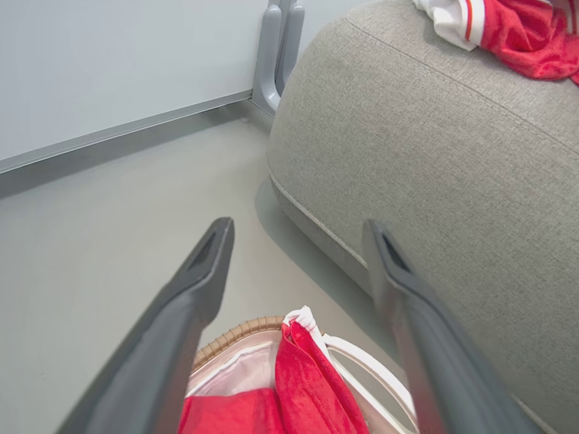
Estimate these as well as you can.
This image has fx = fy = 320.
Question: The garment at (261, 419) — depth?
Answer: 245 millimeters

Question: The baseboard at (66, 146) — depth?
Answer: 454 millimeters

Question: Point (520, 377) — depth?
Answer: 297 millimeters

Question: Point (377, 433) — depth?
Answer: 275 millimeters

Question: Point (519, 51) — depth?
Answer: 262 millimeters

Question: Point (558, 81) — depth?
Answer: 259 millimeters

